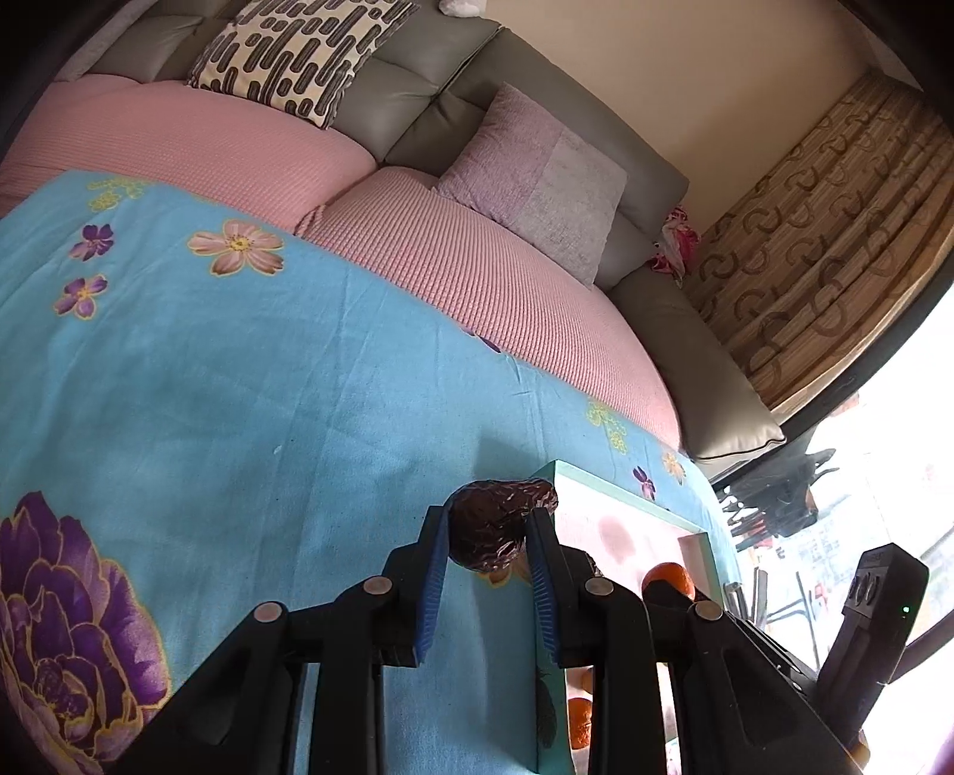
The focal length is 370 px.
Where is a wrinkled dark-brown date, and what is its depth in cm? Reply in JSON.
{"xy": [485, 515], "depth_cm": 13.1}
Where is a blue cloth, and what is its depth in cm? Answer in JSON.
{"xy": [243, 437], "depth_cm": 16.7}
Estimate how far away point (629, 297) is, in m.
0.923
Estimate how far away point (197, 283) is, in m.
0.185
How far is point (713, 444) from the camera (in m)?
0.645
